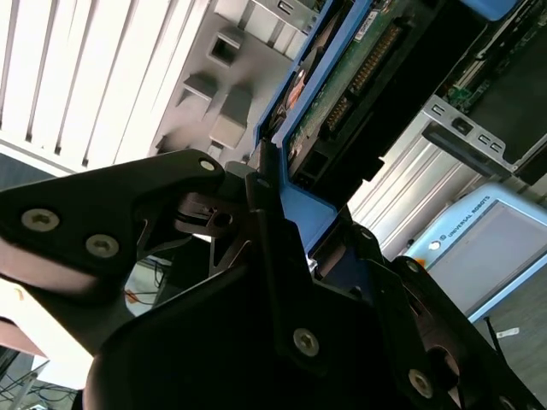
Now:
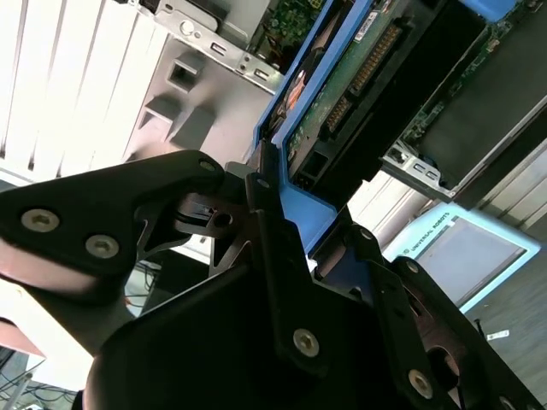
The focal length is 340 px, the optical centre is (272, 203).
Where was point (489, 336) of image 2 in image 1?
[498, 334]
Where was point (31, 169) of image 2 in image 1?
[57, 153]
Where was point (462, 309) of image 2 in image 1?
[495, 299]
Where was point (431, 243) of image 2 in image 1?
[468, 228]
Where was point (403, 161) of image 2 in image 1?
[468, 131]
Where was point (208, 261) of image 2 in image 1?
hidden
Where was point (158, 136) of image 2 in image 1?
[192, 117]
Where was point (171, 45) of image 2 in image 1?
[210, 19]
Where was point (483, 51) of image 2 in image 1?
[534, 25]
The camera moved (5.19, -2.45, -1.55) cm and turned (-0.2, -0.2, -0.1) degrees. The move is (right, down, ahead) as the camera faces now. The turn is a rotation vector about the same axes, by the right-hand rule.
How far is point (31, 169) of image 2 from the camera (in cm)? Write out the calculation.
Match in image 1: (57, 153)
Lens distortion: small
Corrected for the turn = (57, 153) rotated by (0.2, 0.2, 0.1) degrees = (59, 152)
Disparity in x = 59 - 31 = 28 px
Pixels from centre = 59 - 272 = -213 px
Depth = (focal length * move right - pixels from centre * move ahead) / disparity = (340 * 5.19 - (-213) * (-1.55)) / 28 = (1764.6 - 330.15) / 28 = 1434.45 / 28 = 51.2 cm
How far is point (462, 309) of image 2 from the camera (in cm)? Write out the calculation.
Match in image 1: (495, 299)
Lens distortion: small
Corrected for the turn = (495, 299) rotated by (0.2, 0.2, 0.1) degrees = (496, 298)
Disparity in x = 496 - 462 = 34 px
Pixels from centre = 496 - 272 = 224 px
Depth = (focal length * move right - pixels from centre * move ahead) / disparity = (340 * 5.19 - 224 * (-1.55)) / 34 = (1764.6 - (-347.2)) / 34 = 2111.8 / 34 = 62.1 cm
